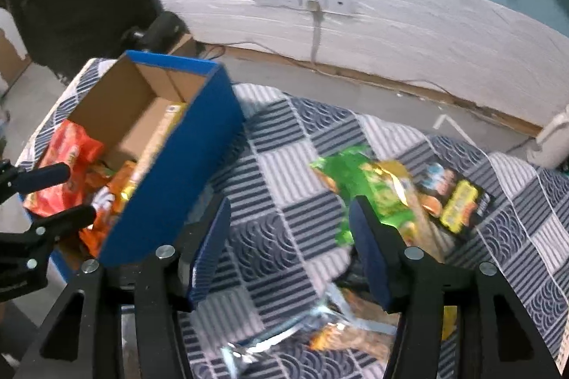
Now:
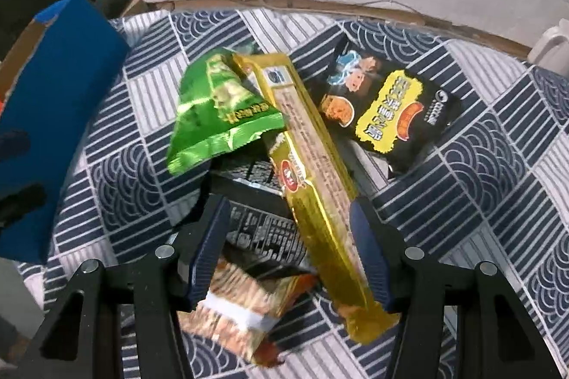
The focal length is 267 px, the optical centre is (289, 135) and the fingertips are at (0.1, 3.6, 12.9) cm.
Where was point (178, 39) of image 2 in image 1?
[301, 126]
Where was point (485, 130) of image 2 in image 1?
[506, 215]
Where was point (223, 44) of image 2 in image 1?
[345, 141]
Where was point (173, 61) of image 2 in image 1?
[300, 145]
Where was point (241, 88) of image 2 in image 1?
[392, 194]
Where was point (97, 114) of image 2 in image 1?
[223, 180]
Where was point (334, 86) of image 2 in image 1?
[428, 189]
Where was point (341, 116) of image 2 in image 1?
[434, 210]
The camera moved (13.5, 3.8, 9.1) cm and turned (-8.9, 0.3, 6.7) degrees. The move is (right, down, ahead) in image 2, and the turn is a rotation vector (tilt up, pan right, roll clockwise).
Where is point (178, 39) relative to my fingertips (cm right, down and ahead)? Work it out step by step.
Same point in image 1: (301, 126)
Lens distortion: too large to triangulate
Estimated depth ~ 26.9 cm
Right of the camera ~ -12.5 cm
Down from the camera ~ -10.9 cm
Offset = (right, down, depth) - fingertips = (-12.5, -10.9, 26.9) - (0.1, 3.6, 12.9) = (-12.6, -14.5, 14.0) cm
If I closed now, would that point be between the fingertips? no
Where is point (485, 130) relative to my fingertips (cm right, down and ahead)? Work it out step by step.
Same point in image 1: (506, 215)
Lens distortion: too large to triangulate
Estimated depth ~ 18.9 cm
Right of the camera ~ 17.4 cm
Down from the camera ~ -0.4 cm
Offset = (right, down, depth) - fingertips = (17.4, -0.4, 18.9) - (0.1, 3.6, 12.9) = (17.3, -4.0, 6.0) cm
If I closed now, would that point be between the fingertips? no
